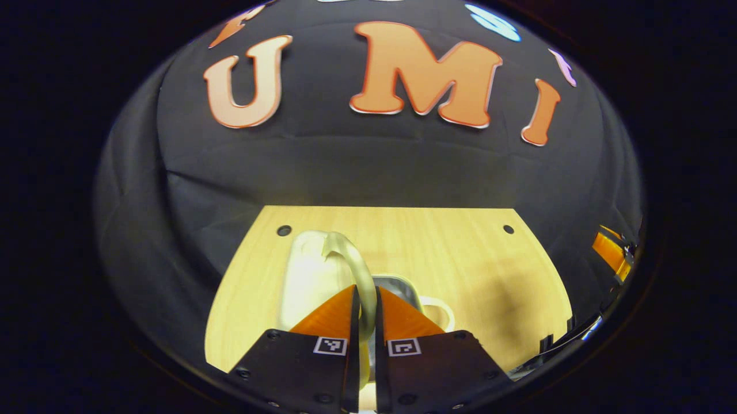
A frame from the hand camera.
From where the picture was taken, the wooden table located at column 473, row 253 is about 43.9 cm away.
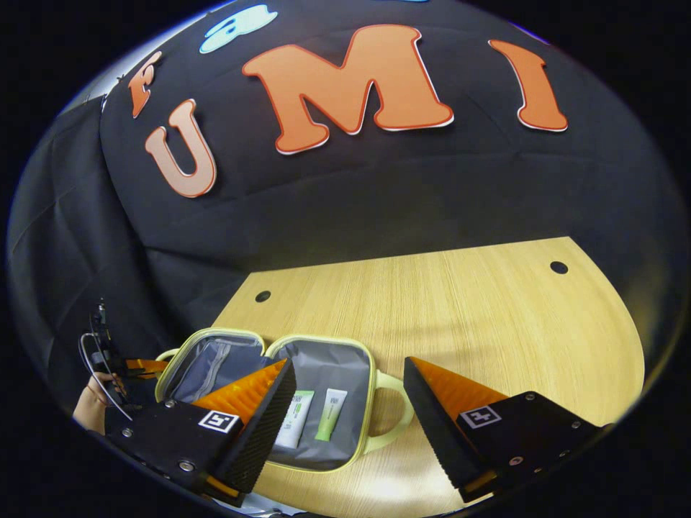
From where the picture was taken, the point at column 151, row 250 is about 66.0 cm away.
